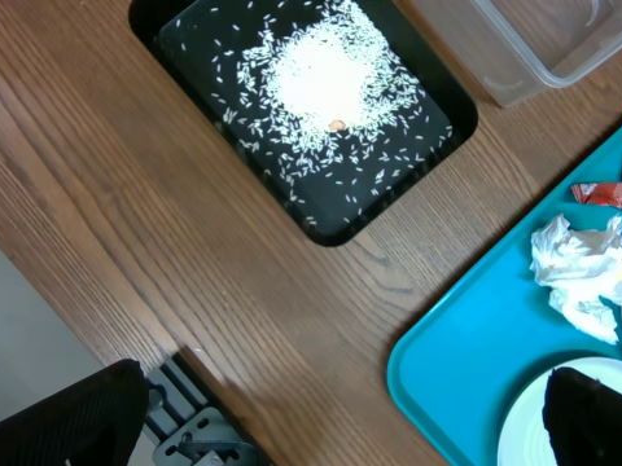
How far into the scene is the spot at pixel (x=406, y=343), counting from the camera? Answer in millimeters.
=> 385 millimeters, roughly.
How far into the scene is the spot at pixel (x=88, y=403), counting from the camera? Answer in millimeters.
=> 78 millimeters, roughly.
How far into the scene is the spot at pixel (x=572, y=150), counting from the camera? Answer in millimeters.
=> 393 millimeters, roughly.
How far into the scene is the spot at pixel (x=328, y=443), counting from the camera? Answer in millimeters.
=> 394 millimeters, roughly.
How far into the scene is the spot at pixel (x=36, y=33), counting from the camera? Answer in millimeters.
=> 399 millimeters, roughly.
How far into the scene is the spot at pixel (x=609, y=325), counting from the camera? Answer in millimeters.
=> 347 millimeters, roughly.
